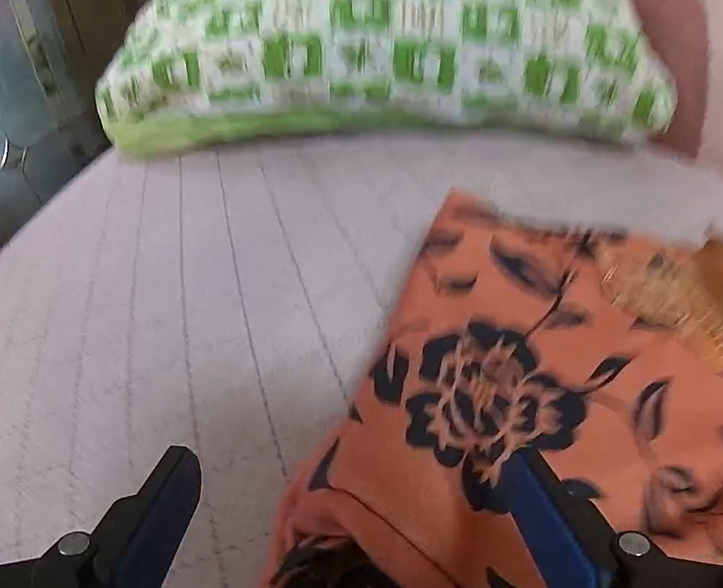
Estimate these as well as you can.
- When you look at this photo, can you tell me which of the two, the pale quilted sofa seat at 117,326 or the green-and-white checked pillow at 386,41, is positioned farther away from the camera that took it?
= green-and-white checked pillow
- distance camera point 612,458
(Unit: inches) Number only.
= 5.4
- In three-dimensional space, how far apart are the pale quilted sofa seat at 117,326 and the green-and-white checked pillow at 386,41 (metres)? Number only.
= 0.265
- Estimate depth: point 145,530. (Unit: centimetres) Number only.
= 7.2
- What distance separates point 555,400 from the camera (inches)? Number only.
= 6.3
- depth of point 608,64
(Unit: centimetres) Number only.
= 27.2
